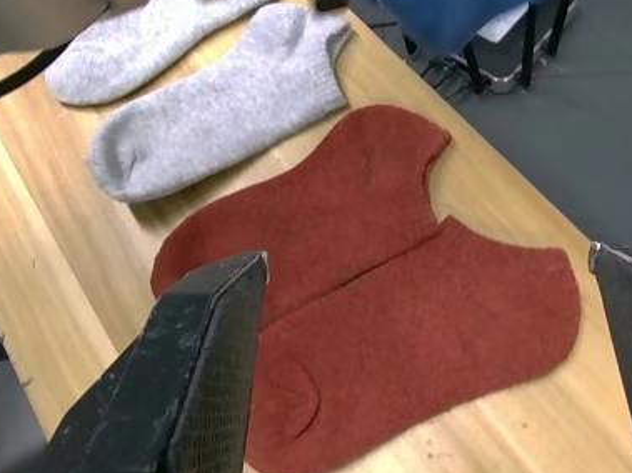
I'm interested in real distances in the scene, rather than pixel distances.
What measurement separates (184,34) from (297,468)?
29.8 cm

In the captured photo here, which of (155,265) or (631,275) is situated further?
(155,265)

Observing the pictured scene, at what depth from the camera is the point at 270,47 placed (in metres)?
0.434

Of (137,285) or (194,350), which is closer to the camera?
(194,350)

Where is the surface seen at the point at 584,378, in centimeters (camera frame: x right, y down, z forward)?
(13.5, 7.2, 32.0)

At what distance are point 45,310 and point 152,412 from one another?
0.371 meters

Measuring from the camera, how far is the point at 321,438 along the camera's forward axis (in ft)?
1.100

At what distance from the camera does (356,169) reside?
1.291ft

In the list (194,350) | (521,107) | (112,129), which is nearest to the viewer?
(194,350)

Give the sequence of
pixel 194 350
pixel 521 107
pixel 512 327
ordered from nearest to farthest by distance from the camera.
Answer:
1. pixel 194 350
2. pixel 512 327
3. pixel 521 107

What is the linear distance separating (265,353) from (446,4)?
0.202 m

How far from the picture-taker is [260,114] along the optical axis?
1.380ft

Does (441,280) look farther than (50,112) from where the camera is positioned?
No

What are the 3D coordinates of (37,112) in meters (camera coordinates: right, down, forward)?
(-0.196, -0.088, 0.473)

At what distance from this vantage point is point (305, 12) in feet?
1.442

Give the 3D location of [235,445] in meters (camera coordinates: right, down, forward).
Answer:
(-0.010, 0.026, 0.086)

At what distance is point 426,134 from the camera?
392 mm

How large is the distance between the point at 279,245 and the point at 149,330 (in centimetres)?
30.3

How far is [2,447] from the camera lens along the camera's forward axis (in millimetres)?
452

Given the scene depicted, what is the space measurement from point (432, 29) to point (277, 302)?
6.89 inches

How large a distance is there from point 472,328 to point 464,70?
2.798ft

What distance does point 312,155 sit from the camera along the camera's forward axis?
402 millimetres

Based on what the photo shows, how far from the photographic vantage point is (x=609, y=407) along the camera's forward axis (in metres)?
0.312
